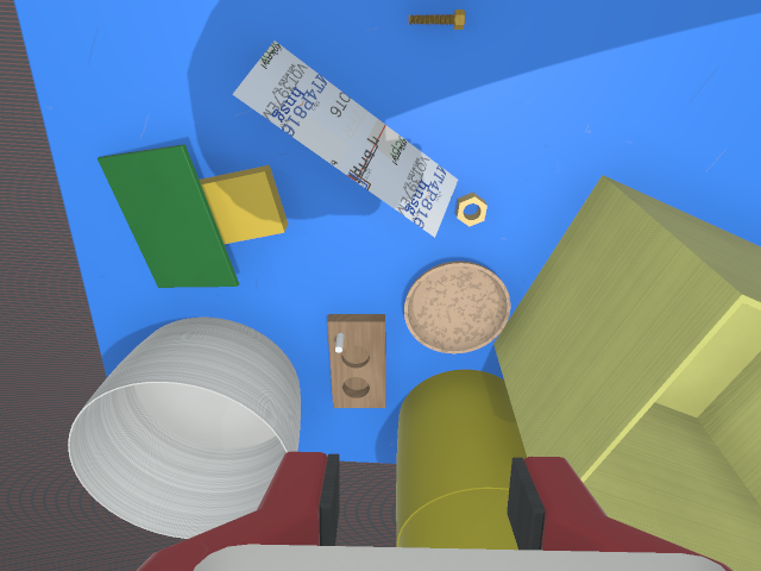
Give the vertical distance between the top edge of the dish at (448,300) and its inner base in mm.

10 millimetres

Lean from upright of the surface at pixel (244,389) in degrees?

1°

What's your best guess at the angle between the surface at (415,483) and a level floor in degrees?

90°

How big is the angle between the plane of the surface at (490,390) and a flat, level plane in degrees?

87°

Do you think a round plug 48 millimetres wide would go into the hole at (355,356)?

no

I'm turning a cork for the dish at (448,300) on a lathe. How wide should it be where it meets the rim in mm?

75 millimetres

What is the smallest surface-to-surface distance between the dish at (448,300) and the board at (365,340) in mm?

16 millimetres

